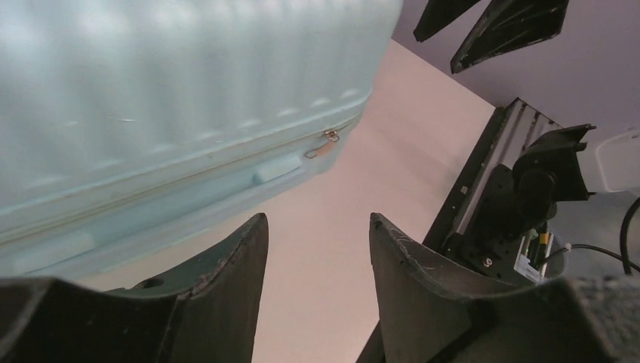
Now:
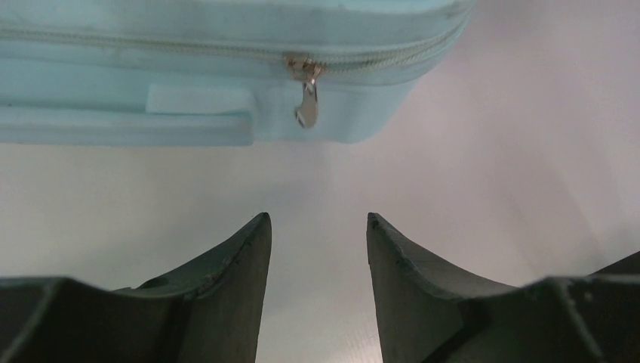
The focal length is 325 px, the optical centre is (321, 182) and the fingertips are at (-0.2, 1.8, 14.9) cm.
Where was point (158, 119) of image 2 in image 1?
[269, 183]
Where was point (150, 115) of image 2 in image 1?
[266, 183]
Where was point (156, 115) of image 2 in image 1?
[268, 182]
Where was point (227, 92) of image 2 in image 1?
[291, 159]
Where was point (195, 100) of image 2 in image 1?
[281, 172]
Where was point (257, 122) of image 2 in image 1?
[305, 168]
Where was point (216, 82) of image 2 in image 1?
[290, 159]
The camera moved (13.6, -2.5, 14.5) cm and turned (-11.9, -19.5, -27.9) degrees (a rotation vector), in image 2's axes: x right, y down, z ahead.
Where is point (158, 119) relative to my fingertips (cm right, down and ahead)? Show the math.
Same point in image 1: (269, 183)
Lens distortion: small
With the camera's turn undone = (269, 183) rotated by (11.9, 19.5, 27.9) degrees = (399, 118)
Disparity in x = 399 - 158 = 241 px
Pixels from centre = 399 - 321 = 78 px
Depth = (focal length * move right - pixels from centre * move ahead) / disparity = (325 * 13.6 - 78 * 14.5) / 241 = (4420 - 1131) / 241 = 3289 / 241 = 13.6 cm
Right of the camera = (x - centre x) * depth / focal length = (158 - 321) * 13.6 / 325 = -6.8 cm
Down from the camera = (y - centre y) * depth / focal length = (119 - 182) * 13.6 / 325 = -2.6 cm
Offset = (right, down, depth) - fingertips = (-6.8, -2.6, 13.6) - (-0.2, 1.8, 14.9) = (-6.6, -4.4, -1.3) cm
Between the fingers? no
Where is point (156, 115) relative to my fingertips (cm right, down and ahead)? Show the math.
Same point in image 1: (268, 182)
Lens distortion: small
With the camera's turn undone = (268, 182) rotated by (11.9, 19.5, 27.9) degrees = (399, 117)
Disparity in x = 399 - 156 = 243 px
Pixels from centre = 399 - 321 = 78 px
Depth = (focal length * move right - pixels from centre * move ahead) / disparity = (325 * 13.6 - 78 * 14.5) / 243 = (4420 - 1131) / 243 = 3289 / 243 = 13.5 cm
Right of the camera = (x - centre x) * depth / focal length = (156 - 321) * 13.5 / 325 = -6.9 cm
Down from the camera = (y - centre y) * depth / focal length = (115 - 182) * 13.5 / 325 = -2.8 cm
Offset = (right, down, depth) - fingertips = (-6.9, -2.8, 13.5) - (-0.2, 1.8, 14.9) = (-6.7, -4.6, -1.4) cm
Between the fingers? no
